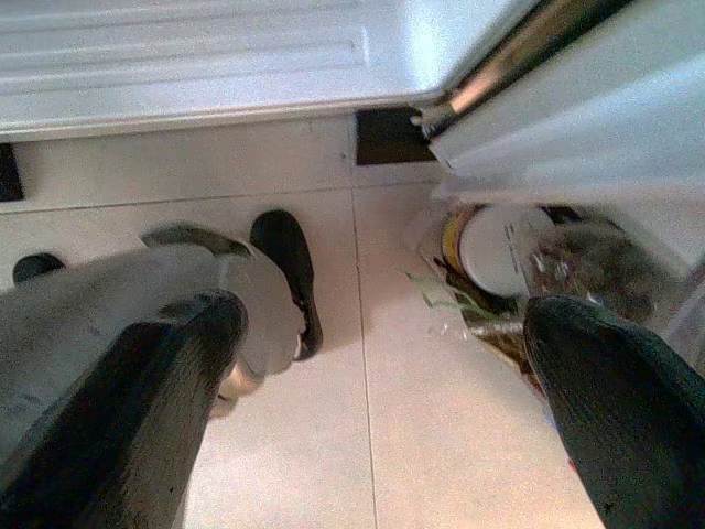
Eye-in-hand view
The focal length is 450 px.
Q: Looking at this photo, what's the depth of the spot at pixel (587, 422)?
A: Looks like 8.1 centimeters.
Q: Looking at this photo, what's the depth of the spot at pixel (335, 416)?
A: Looks like 64.0 centimeters.
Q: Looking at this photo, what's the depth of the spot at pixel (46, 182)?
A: Looks like 58.8 centimeters.
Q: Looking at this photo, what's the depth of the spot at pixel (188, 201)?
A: Looks like 59.9 centimeters.
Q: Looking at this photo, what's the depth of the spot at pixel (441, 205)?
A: Looks like 58.7 centimeters.
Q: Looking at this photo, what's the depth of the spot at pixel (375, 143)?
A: Looks like 56.8 centimeters.
